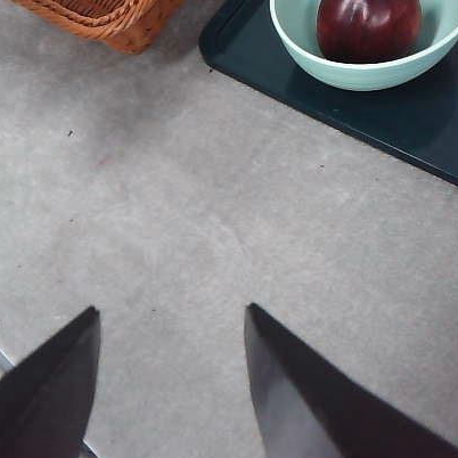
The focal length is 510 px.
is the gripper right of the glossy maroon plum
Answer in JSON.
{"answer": false}

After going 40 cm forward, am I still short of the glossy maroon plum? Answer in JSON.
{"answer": false}

